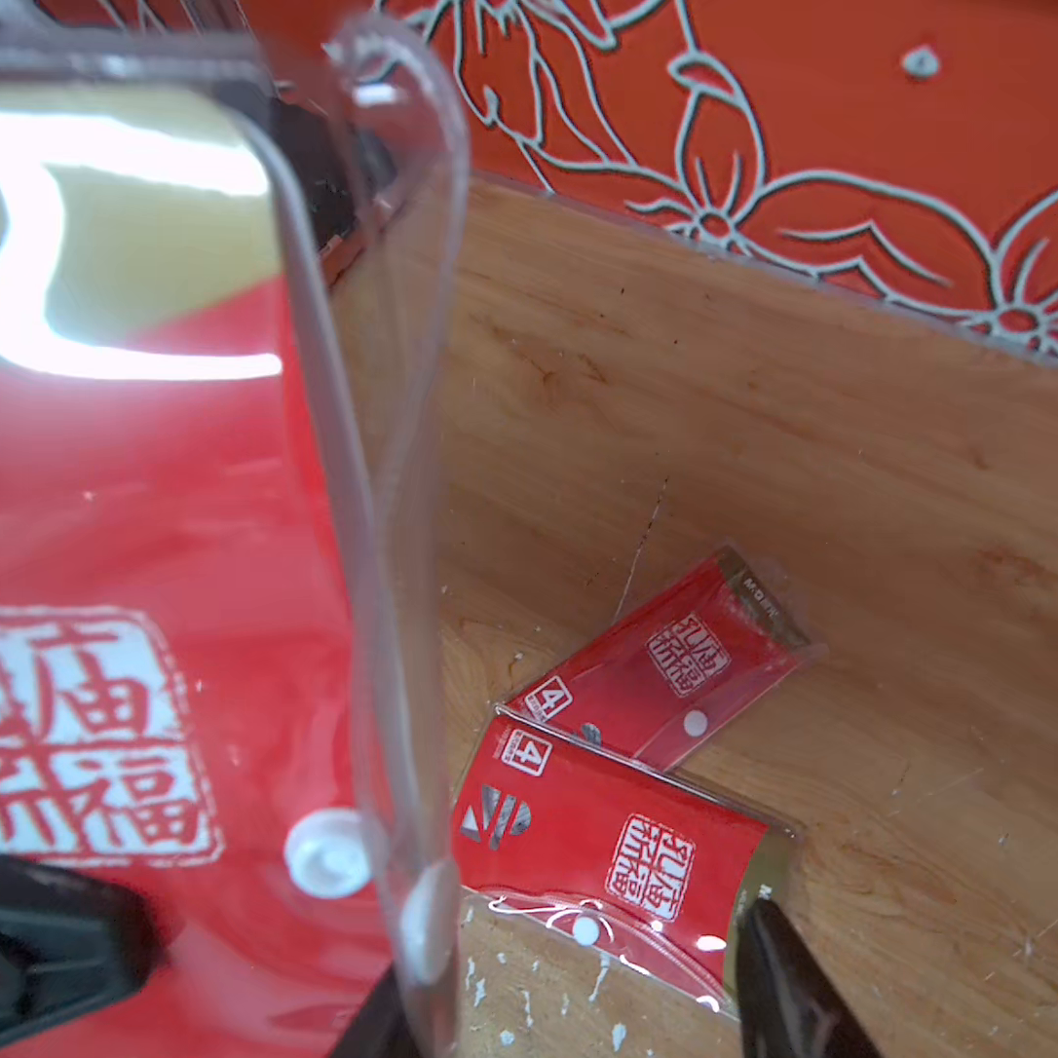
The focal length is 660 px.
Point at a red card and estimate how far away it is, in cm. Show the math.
Pixel: (705, 647)
Edges: (585, 738), (775, 601)
Size in the image = sqrt((775 - 585)^2 + (738 - 601)^2) = 234 px
Actual size ≈ 13.2 cm
Distance = focal length * actual size / size in the image = 660 * 13.2 / 234 = 37.2 cm
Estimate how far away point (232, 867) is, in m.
0.087
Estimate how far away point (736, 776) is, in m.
0.345
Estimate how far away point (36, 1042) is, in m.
0.101
